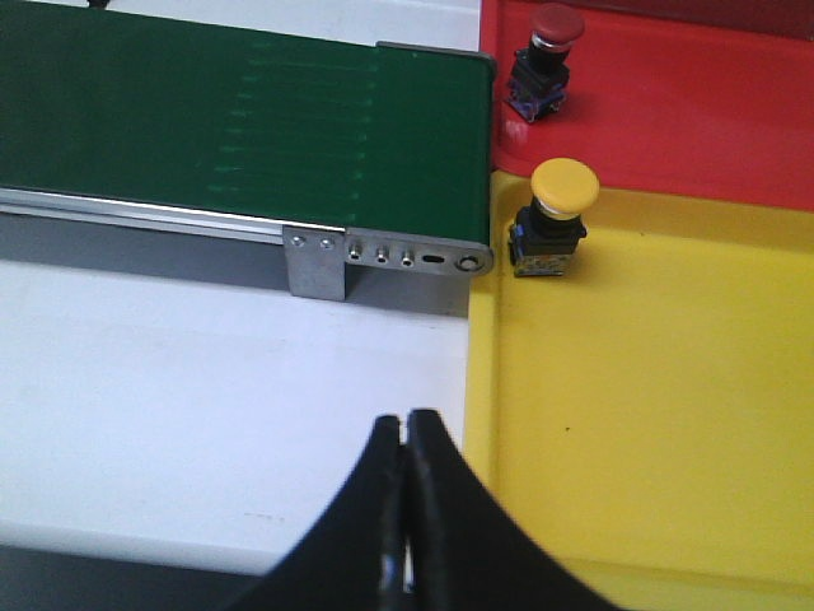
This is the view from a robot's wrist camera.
To move the red button at (x=557, y=24) to the centre of the picture, should it be slid right or left?
1. right
2. left
-> 2
With pixel x increasing to the right, is the image centre's x minus the yellow button at (x=564, y=183)'s x-coordinate negative or positive?
1. positive
2. negative
-> 2
To slip past the yellow tray at (x=640, y=391) without contact, should the gripper travel along the left or right part of the frame?
1. right
2. left
-> 2
